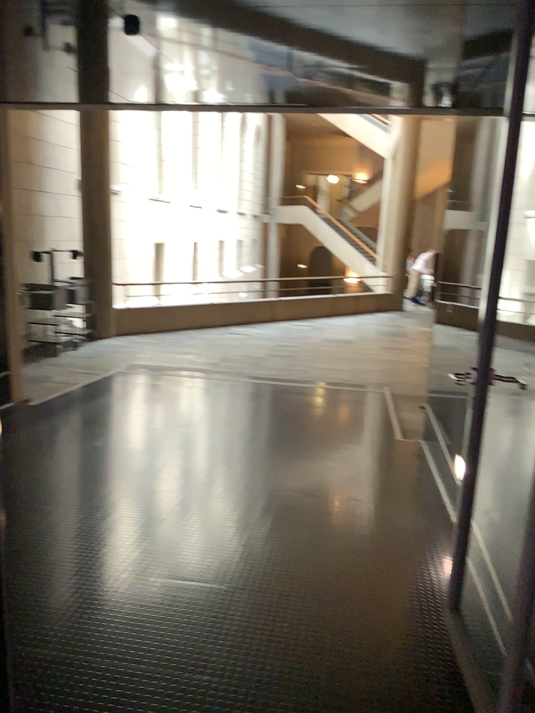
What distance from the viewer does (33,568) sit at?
9.27ft

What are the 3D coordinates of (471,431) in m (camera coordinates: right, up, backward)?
(0.77, -0.29, -2.26)

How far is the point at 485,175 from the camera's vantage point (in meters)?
3.54

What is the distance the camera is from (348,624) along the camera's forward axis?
8.23ft

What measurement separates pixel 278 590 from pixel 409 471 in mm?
1825

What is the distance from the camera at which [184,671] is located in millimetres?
2182

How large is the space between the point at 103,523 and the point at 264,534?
0.92 m

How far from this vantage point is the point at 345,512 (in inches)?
142

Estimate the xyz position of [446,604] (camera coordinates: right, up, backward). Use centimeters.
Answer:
(76, -107, -254)

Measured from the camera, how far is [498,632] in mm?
1815

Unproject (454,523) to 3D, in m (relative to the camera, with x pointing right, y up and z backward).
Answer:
(0.74, -0.68, -2.37)

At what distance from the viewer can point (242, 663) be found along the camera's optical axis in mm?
2240

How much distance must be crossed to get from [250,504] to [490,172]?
7.96ft

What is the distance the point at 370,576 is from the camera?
2898mm

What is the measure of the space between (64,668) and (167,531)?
115 centimetres

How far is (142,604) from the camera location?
2.58 metres
